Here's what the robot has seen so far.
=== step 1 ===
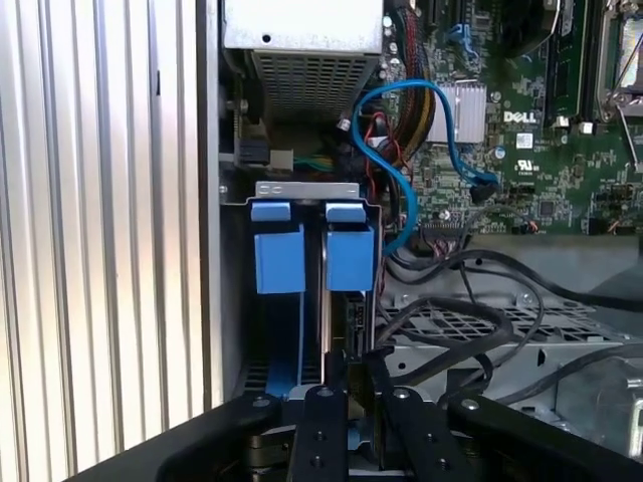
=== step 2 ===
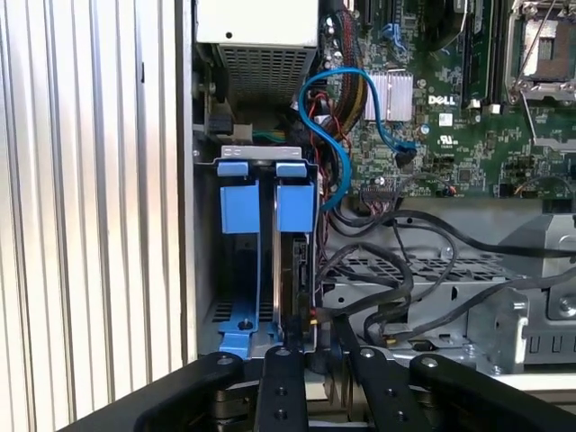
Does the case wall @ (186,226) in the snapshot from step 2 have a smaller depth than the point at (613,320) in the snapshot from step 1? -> yes
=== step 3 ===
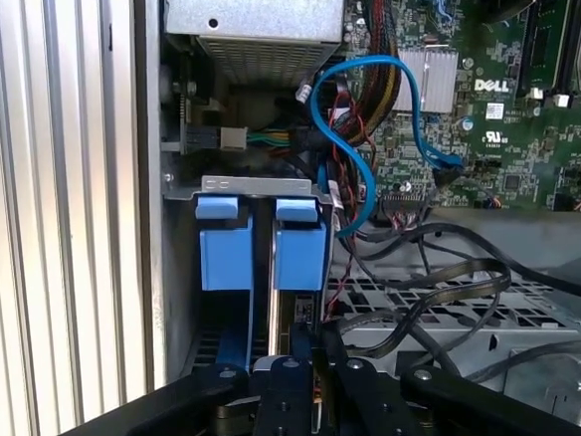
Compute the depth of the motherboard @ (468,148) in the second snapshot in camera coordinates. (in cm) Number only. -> 34.7
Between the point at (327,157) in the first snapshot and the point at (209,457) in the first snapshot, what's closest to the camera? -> point at (209,457) in the first snapshot
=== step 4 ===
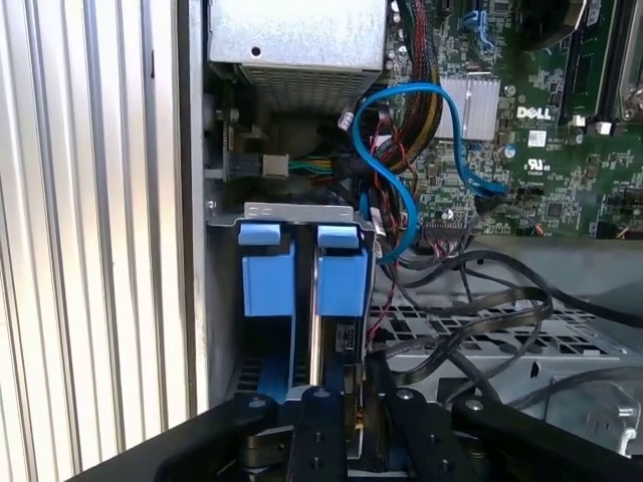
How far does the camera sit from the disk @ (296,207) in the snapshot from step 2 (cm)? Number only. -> 20.0
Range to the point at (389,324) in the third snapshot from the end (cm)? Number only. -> 27.3
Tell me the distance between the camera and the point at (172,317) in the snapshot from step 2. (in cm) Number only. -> 35.2
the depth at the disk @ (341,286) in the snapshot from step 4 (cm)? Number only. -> 16.8
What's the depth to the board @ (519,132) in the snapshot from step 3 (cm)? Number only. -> 30.5
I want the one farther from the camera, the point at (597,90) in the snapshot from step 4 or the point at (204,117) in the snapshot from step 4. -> point at (597,90) in the snapshot from step 4
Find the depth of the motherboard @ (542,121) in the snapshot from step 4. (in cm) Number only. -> 29.5
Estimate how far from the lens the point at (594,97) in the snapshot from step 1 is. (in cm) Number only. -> 30.4
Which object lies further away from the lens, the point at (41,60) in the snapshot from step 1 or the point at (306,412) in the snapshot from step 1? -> point at (41,60) in the snapshot from step 1
